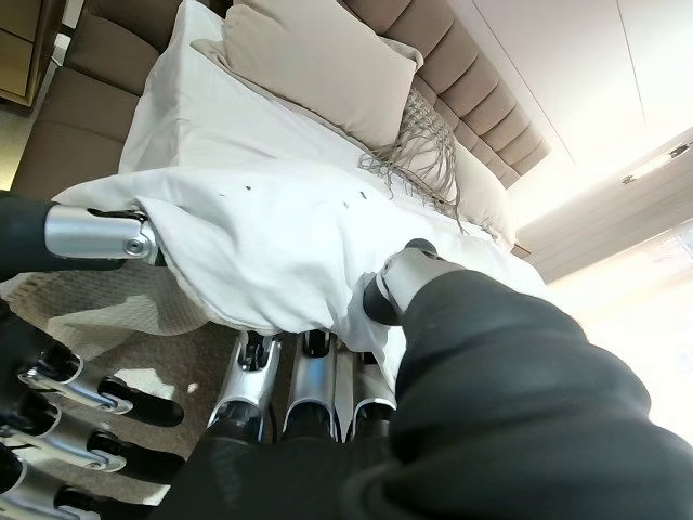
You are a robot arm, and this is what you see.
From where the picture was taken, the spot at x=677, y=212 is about 201.9 cm away.
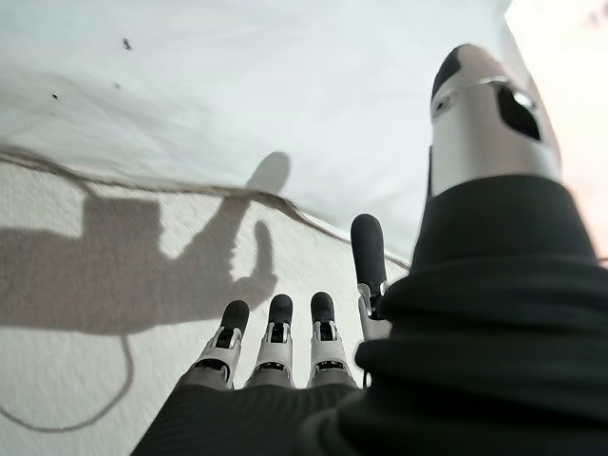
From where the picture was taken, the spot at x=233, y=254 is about 19.6 cm away.
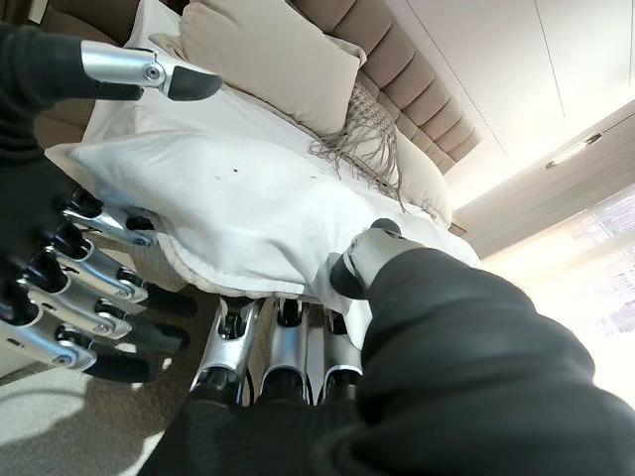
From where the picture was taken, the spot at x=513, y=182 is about 244.3 cm away.
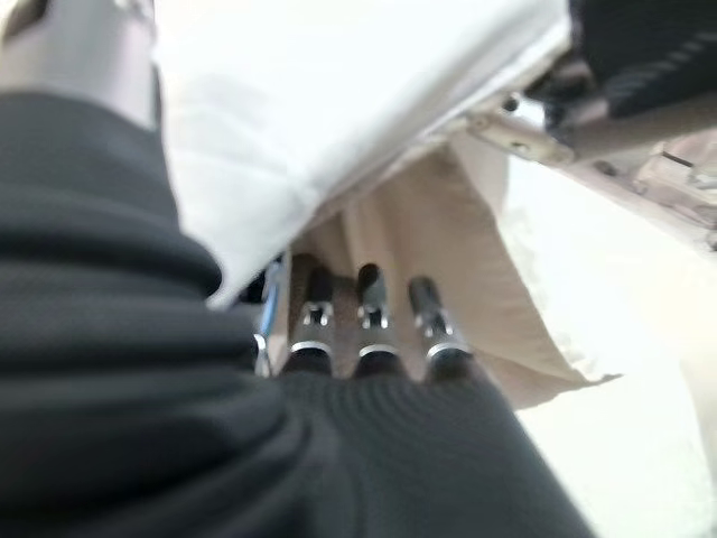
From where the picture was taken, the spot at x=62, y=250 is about 4.8 cm away.
